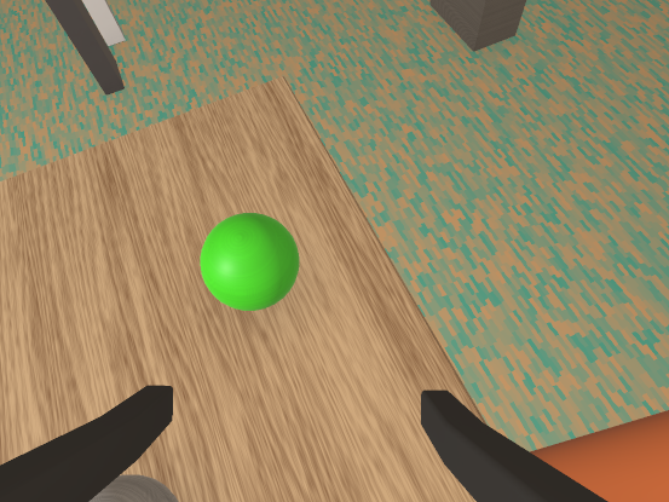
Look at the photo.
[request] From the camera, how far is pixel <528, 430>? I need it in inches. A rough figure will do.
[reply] 37
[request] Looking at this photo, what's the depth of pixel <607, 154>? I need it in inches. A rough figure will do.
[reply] 49
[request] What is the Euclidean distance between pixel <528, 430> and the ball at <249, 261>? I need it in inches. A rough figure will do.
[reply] 34
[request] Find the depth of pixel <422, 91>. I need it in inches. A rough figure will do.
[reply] 54
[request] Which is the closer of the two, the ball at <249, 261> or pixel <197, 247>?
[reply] ball at <249, 261>
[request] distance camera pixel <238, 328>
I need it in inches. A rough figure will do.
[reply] 13
